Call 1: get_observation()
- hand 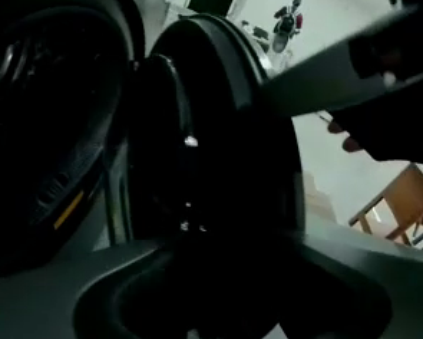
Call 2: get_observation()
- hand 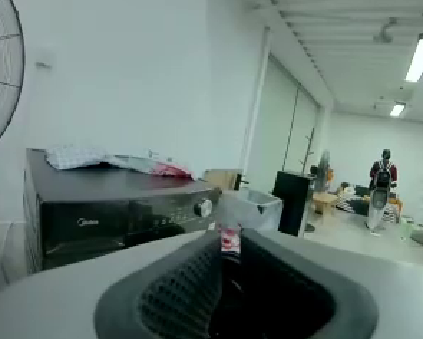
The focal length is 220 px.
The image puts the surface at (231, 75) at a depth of 184 cm.
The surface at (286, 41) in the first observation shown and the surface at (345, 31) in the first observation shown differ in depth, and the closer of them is the surface at (286, 41) in the first observation shown.
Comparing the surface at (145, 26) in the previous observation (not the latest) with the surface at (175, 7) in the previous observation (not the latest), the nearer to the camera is the surface at (145, 26) in the previous observation (not the latest).
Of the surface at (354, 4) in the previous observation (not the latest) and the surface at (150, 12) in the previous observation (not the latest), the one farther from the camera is the surface at (354, 4) in the previous observation (not the latest).
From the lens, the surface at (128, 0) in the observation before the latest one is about 23 cm away.
